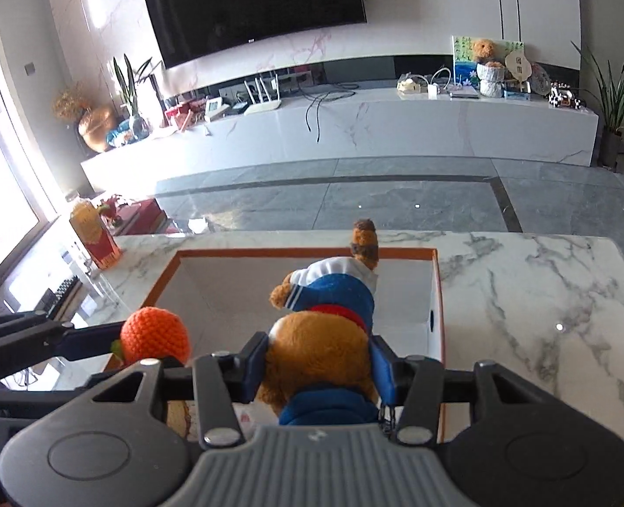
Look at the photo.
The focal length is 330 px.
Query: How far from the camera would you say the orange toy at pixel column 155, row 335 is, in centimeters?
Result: 15.9 centimeters.
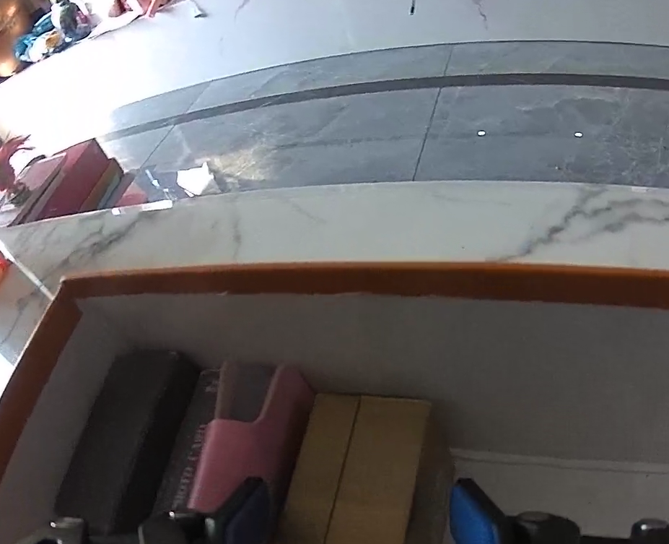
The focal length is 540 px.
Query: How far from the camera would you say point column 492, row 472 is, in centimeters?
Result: 20.5 centimeters.
